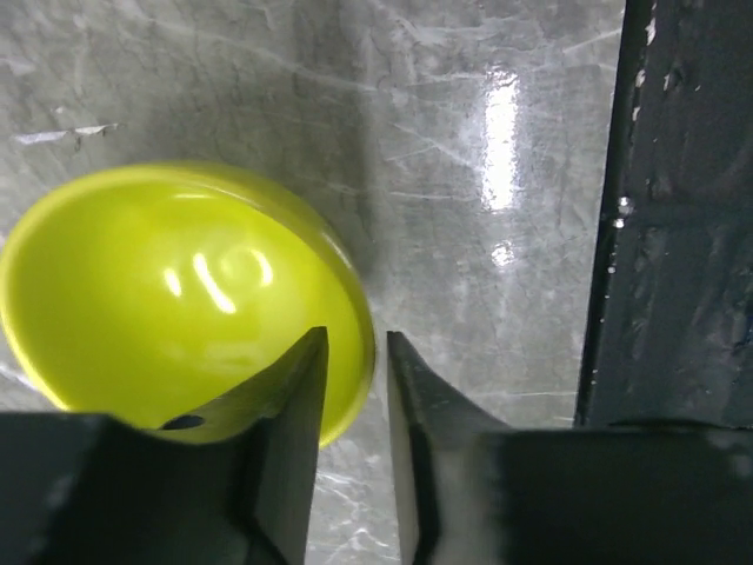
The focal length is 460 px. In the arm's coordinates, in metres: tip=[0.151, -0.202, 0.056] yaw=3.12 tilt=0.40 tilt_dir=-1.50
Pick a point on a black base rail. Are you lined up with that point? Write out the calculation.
Black base rail: at (684, 236)
Going straight down, the gripper lands at: (356, 340)
Error right in the image: about 0.124 m
Error up in the image: about 0.021 m
Image right, in the arm's axes = (cos(yaw), sin(yaw)) = (cos(3.12), sin(3.12)) = (-1.000, 0.022)
Image up, in the arm's axes = (-sin(yaw), cos(yaw)) = (-0.022, -1.000)
Move = error right * image right + error up * image up = 0.124 * (-1.000, 0.022) + 0.021 * (-0.022, -1.000) = (-0.124, -0.018) m
Goal = tip + move = (0.151, -0.202) + (-0.124, -0.018) = (0.027, -0.220) m
Length of the move = sqrt((-0.124)^2 + (-0.018)^2) = 0.125 m
Lined up (within 0.02 m)? 0.125 >= 0.02, so no
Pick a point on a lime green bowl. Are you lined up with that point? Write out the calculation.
Lime green bowl: at (177, 293)
Going straight down, the gripper lands at: (356, 340)
Error right in the image: about -0.071 m
Error up in the image: about -0.001 m
Image right, in the arm's axes = (cos(yaw), sin(yaw)) = (cos(3.12), sin(3.12)) = (-1.000, 0.022)
Image up, in the arm's axes = (-sin(yaw), cos(yaw)) = (-0.022, -1.000)
Move = error right * image right + error up * image up = -0.071 * (-1.000, 0.022) + (-0.001) * (-0.022, -1.000) = (0.071, -0.001) m
Goal = tip + move = (0.151, -0.202) + (0.071, -0.001) = (0.222, -0.203) m
Length of the move = sqrt(0.071^2 + (-0.001)^2) = 0.071 m
Lined up (within 0.02 m)? 0.071 >= 0.02, so no
